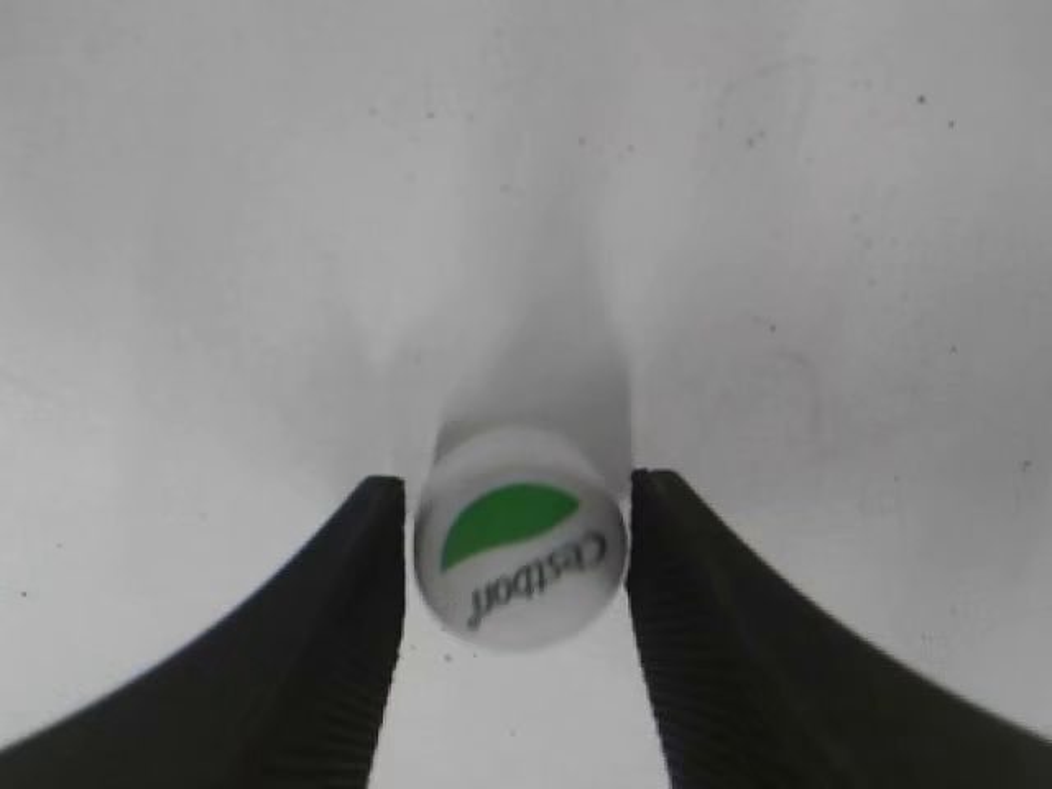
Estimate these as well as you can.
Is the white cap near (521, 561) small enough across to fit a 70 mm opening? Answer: Yes
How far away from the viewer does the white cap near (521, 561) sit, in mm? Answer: Approx. 111 mm
